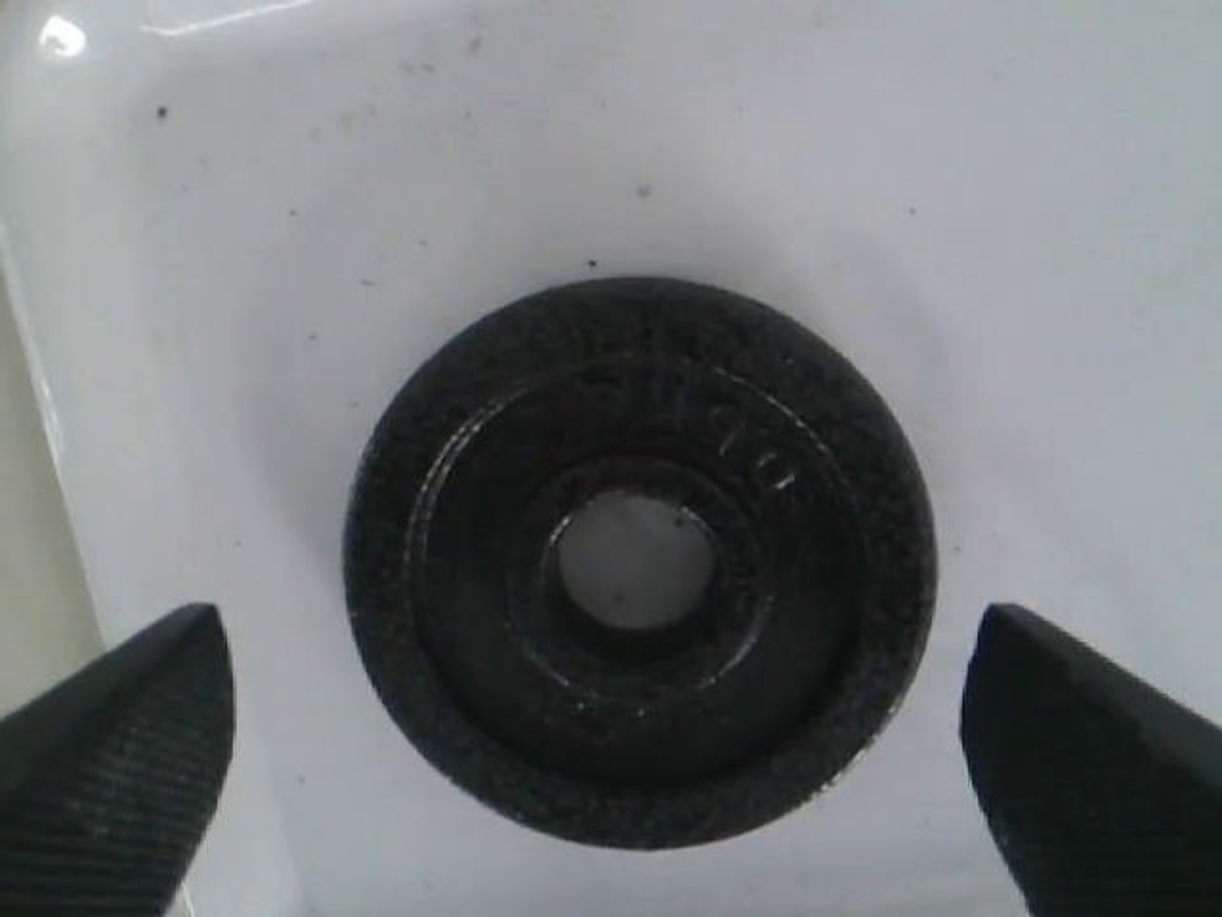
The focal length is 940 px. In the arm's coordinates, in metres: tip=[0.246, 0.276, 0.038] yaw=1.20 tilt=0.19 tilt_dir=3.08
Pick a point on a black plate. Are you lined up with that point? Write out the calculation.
Black plate: at (638, 562)
Spot straight below the gripper: (613, 574)
Gap right in the picture ≈ 0.005 m
Gap up in the picture ≈ 0.002 m
Picture right, in the arm's axes = (cos(yaw), sin(yaw)) = (cos(1.20), sin(1.20)) = (0.362, 0.932)
Picture up, in the arm's axes = (-sin(yaw), cos(yaw)) = (-0.932, 0.362)
Move = gap right × picture right + gap up × picture up = 0.005 × (0.362, 0.932) + 0.002 × (-0.932, 0.362) = (0.000, 0.005) m
New position = tip + move = (0.246, 0.276) + (0.000, 0.005) = (0.246, 0.281) m
Length of the move = √(0.000² + 0.005²) = 0.005 m
Lined up (within 0.02 m)? 0.005 < 0.02, so yes
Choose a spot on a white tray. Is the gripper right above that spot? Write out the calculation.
White tray: at (860, 153)
Spot straight below the gripper: (613, 574)
Gap right in the picture ≈ 0.036 m
Gap up in the picture ≈ 0.068 m
Picture right, in the arm's axes = (cos(yaw), sin(yaw)) = (cos(1.20), sin(1.20)) = (0.362, 0.932)
Picture up, in the arm's axes = (-sin(yaw), cos(yaw)) = (-0.932, 0.362)
Move = gap right × picture right + gap up × picture up = 0.036 × (0.362, 0.932) + 0.068 × (-0.932, 0.362) = (-0.050, 0.058) m
New position = tip + move = (0.246, 0.276) + (-0.050, 0.058) = (0.196, 0.334) m
Length of the move = √((-0.050)² + 0.058²) = 0.077 m
Lined up (within 0.02 m)? 0.077 ≥ 0.02, so no
